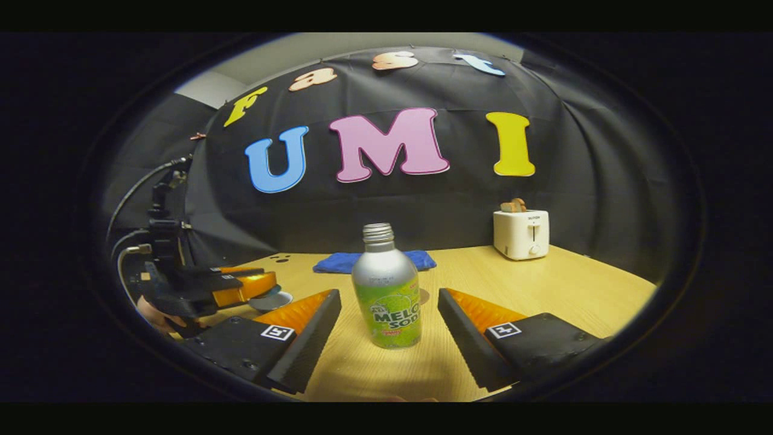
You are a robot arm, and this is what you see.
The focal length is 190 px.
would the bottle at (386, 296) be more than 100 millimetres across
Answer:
No.
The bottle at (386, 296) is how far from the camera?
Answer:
Estimated at 166 millimetres.
